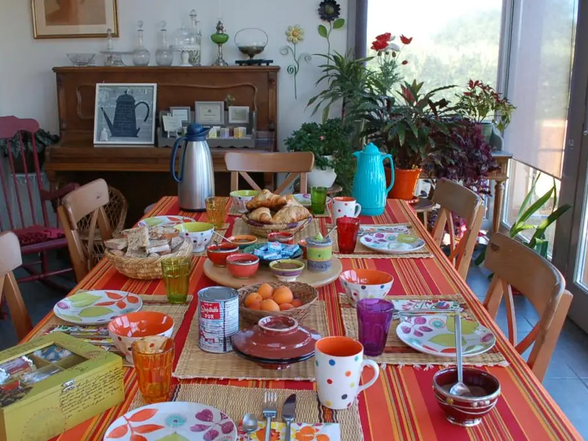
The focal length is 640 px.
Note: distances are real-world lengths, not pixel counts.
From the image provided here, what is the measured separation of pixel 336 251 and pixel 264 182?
203 cm

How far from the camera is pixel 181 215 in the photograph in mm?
2210

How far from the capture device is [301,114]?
4.21 metres

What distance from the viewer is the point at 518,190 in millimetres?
4259

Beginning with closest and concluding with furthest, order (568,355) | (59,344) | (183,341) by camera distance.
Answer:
(59,344), (183,341), (568,355)

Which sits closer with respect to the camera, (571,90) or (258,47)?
(571,90)

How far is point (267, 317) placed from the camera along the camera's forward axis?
3.76 ft

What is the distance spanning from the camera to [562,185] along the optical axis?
127 inches

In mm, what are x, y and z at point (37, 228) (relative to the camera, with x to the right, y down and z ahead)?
(-1277, 42, 3138)

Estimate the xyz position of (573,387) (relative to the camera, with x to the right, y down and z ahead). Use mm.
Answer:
(1043, 626, 2461)

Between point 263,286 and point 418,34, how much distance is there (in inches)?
130

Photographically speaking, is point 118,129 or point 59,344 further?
point 118,129

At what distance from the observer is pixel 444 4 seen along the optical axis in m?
4.12

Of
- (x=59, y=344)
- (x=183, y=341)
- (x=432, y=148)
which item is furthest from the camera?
(x=432, y=148)

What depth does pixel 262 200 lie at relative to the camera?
202cm

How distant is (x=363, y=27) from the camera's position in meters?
4.05

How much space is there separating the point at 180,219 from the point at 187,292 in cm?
70

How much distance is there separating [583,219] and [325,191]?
4.80ft

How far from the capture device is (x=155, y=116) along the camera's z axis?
3981 millimetres

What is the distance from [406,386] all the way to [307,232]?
1037 mm

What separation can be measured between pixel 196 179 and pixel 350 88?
1.80m

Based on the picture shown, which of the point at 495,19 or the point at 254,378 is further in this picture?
the point at 495,19

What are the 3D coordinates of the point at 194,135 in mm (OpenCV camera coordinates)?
(-349, -299, 2235)
